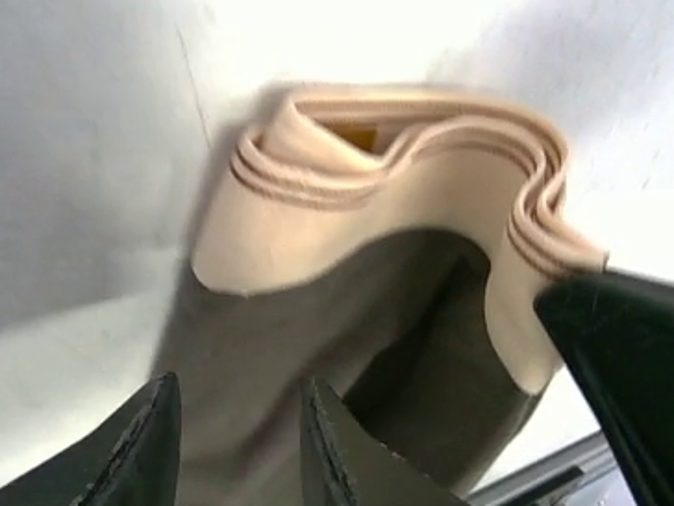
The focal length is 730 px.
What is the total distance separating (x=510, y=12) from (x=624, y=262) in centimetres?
21.7

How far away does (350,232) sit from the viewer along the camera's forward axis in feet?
0.584

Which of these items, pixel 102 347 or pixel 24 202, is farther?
pixel 102 347

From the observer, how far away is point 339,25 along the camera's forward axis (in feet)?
0.523

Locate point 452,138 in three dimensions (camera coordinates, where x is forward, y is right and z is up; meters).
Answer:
(0.188, 0.028, 0.028)

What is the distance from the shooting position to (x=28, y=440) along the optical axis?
0.554 feet

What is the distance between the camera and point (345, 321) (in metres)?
0.206

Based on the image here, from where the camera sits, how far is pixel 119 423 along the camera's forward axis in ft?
0.360

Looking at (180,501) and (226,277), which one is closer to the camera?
(226,277)

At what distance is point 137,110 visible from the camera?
0.451ft

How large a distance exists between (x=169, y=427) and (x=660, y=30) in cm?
21.6

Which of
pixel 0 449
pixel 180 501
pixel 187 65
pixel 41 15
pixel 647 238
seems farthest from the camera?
pixel 647 238

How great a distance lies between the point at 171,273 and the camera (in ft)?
0.553

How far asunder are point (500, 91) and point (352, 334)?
0.081m

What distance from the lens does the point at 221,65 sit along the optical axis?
144 millimetres

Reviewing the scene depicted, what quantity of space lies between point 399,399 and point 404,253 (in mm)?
47

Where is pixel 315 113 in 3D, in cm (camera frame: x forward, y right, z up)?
(16.4, -0.5, 3.0)

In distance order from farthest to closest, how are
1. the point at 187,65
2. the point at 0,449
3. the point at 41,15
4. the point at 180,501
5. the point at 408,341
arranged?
the point at 408,341 > the point at 180,501 > the point at 0,449 > the point at 187,65 > the point at 41,15

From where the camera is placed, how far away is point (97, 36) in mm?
124

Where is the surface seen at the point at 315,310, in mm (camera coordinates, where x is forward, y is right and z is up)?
(198, -6, -16)

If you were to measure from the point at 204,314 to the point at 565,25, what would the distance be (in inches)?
5.15

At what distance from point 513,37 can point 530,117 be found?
2.5 cm

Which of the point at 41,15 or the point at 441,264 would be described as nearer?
the point at 41,15
